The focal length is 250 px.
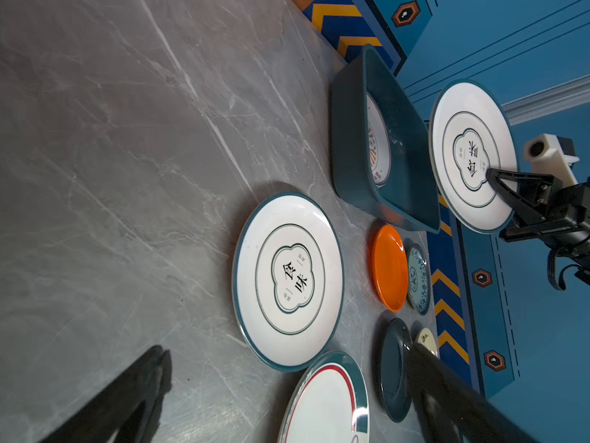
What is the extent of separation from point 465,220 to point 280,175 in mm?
228

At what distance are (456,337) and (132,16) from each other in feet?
3.048

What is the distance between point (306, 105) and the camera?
37.0 centimetres

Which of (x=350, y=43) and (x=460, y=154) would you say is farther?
(x=350, y=43)

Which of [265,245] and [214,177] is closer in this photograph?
[214,177]

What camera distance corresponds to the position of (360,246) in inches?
17.27

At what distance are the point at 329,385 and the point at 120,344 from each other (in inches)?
9.94

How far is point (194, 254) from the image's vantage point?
21.5cm

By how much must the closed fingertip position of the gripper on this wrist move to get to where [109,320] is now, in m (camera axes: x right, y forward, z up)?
(-0.122, 0.070, -0.013)

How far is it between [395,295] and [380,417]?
0.191 metres

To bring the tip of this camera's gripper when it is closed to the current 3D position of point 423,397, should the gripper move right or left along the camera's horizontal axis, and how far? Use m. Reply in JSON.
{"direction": "right", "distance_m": 0.048}

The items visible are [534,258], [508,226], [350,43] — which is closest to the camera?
[508,226]

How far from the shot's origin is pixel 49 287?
0.144m

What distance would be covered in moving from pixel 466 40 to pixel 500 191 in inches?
13.83

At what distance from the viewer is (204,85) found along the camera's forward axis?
0.793 ft

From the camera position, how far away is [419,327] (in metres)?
0.596

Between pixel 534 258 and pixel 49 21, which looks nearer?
pixel 49 21

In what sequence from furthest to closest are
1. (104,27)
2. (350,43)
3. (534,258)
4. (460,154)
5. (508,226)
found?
1. (534,258)
2. (350,43)
3. (508,226)
4. (460,154)
5. (104,27)

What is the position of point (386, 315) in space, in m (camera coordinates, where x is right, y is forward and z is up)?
(0.173, 0.482, -0.167)

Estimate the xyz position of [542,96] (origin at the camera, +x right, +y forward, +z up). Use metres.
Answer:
(0.624, 0.641, 0.296)

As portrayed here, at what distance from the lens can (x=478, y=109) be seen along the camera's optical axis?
1.083 ft

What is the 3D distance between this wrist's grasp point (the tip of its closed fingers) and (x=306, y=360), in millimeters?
207

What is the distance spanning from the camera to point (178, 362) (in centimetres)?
19.4

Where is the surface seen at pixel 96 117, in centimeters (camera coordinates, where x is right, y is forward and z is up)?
(-14.3, 17.2, 7.0)

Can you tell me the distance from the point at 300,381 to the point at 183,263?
6.81 inches

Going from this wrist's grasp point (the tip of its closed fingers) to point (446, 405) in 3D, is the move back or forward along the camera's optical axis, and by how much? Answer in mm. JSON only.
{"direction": "back", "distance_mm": 18}

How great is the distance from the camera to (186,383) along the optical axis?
0.196 metres
